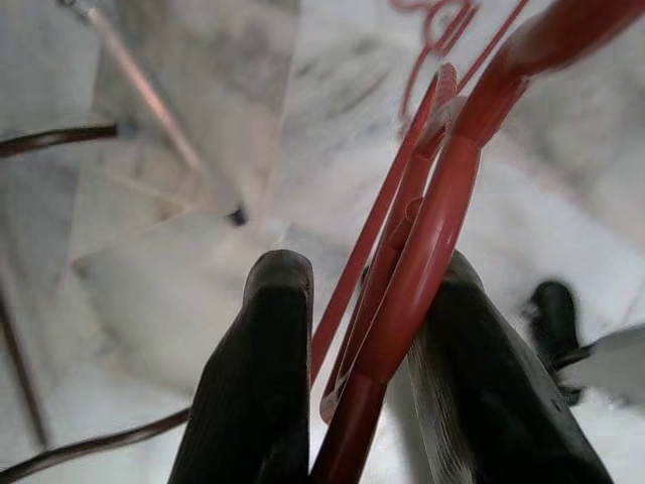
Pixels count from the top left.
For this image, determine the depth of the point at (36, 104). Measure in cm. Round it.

75 centimeters

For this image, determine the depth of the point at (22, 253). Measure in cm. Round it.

72 centimeters

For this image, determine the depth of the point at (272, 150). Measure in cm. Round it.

65 centimeters

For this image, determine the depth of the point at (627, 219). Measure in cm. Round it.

63 centimeters

